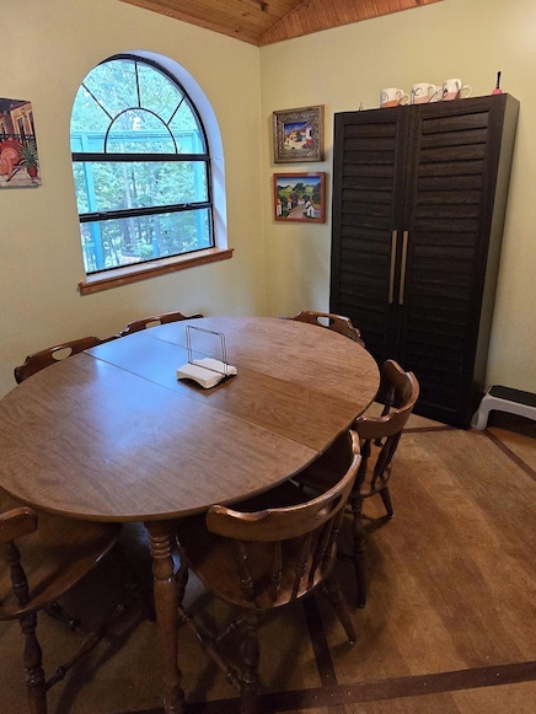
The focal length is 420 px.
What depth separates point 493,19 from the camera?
7.20ft

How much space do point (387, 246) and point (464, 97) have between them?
3.01ft

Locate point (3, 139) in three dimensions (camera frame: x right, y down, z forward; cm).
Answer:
(-129, -106, 182)

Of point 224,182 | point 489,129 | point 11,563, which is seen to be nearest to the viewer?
point 11,563

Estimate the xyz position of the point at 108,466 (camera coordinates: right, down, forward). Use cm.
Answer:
(-45, 29, 122)

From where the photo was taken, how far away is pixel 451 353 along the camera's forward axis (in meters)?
2.62

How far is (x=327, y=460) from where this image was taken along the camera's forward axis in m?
1.76

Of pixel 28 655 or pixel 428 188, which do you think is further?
pixel 428 188

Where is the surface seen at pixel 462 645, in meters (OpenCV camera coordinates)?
(0.65, 0.95, 1.65)

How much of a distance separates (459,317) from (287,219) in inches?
62.6

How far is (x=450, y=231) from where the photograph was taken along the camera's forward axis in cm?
237

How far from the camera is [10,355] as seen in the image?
218cm

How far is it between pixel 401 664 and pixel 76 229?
2.41m

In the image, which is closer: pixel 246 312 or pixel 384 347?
pixel 384 347

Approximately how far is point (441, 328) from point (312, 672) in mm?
1808

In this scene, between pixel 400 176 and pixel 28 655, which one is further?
pixel 400 176

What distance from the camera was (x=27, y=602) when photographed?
3.92 ft

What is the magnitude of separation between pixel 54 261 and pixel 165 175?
1.10 m

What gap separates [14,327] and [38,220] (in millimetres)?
585

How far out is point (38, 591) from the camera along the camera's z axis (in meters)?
1.24

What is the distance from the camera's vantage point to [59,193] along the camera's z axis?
7.03 feet

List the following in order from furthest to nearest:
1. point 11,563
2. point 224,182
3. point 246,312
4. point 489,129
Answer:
point 246,312 > point 224,182 > point 489,129 > point 11,563

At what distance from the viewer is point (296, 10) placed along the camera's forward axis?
2.71 metres
